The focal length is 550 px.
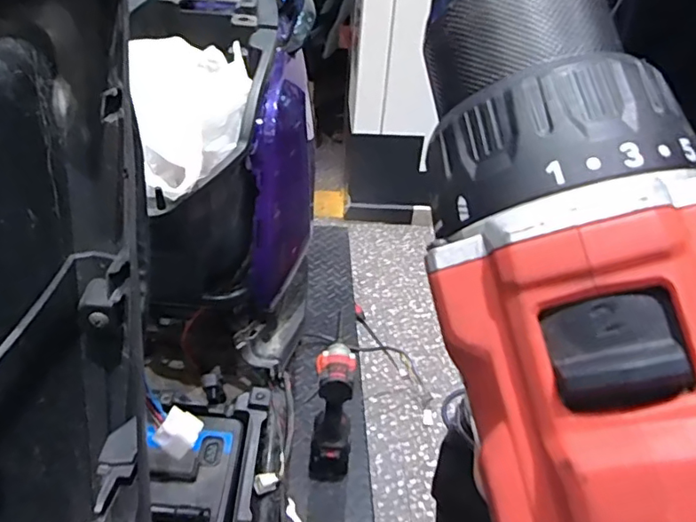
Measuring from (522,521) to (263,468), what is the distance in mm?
725

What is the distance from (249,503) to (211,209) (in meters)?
0.382

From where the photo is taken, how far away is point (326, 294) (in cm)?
142.6

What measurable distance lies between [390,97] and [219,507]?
4.832 feet

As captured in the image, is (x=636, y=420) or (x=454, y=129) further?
(x=454, y=129)

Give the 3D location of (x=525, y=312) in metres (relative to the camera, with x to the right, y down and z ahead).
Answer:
(0.030, 0.009, 0.094)

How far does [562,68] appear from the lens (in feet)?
0.336

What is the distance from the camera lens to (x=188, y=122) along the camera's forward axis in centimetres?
65.8

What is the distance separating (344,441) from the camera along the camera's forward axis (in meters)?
1.004

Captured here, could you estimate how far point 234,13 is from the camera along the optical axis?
2.940ft

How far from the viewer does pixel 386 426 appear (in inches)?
52.34

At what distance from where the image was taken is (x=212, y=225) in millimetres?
719

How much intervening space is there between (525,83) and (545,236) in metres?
0.031

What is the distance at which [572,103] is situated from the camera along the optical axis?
10.0 centimetres

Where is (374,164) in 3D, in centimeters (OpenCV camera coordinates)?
(10.3, -38.6, 220.4)

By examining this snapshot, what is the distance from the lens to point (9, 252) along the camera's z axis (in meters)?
0.207

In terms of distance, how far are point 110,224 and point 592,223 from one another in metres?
0.222

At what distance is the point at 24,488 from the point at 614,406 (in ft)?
0.791

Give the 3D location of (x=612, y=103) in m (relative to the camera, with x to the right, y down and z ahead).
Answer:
(0.046, -0.028, 0.099)

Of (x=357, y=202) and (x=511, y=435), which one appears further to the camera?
(x=357, y=202)

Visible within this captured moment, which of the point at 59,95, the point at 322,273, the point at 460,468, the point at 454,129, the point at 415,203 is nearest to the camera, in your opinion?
the point at 454,129

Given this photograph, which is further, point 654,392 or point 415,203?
point 415,203

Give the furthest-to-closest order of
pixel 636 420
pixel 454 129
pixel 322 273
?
pixel 322 273 → pixel 454 129 → pixel 636 420
